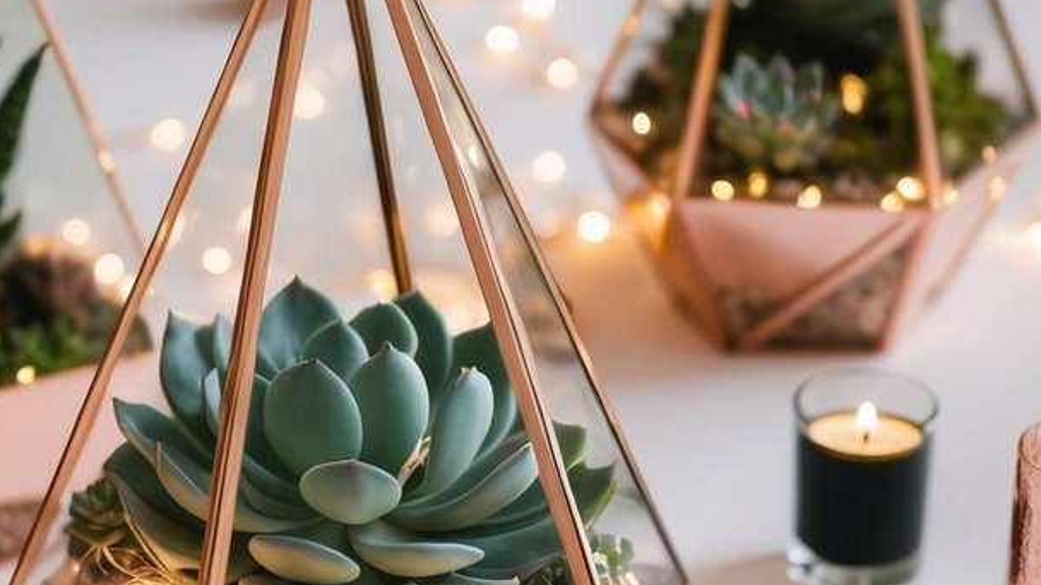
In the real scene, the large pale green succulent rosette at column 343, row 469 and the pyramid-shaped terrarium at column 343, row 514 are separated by 13 mm, point to point.
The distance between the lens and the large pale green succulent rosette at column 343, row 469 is 827 mm.
